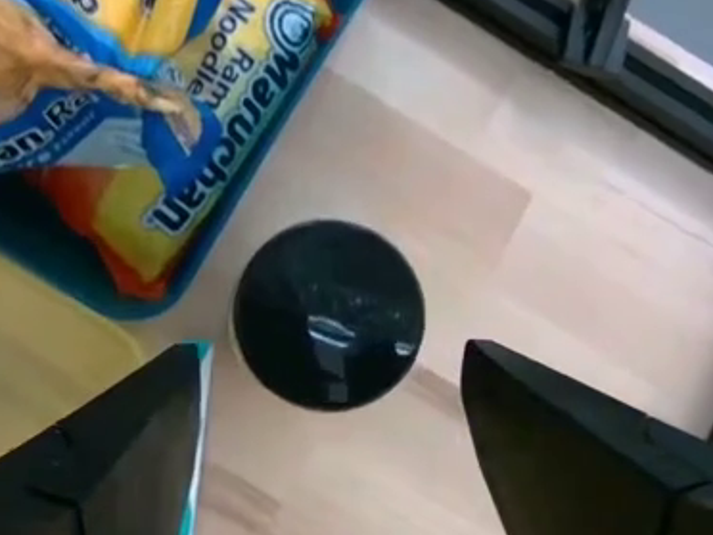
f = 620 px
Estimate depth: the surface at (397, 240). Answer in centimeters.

26.6 cm

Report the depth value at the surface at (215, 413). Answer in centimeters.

24.4 cm

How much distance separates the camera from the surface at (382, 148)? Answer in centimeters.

26.8 cm

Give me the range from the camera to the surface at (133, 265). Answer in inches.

8.6 in

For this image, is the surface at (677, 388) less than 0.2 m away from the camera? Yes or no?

no

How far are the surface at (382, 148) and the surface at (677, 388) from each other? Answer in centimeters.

16.3 cm

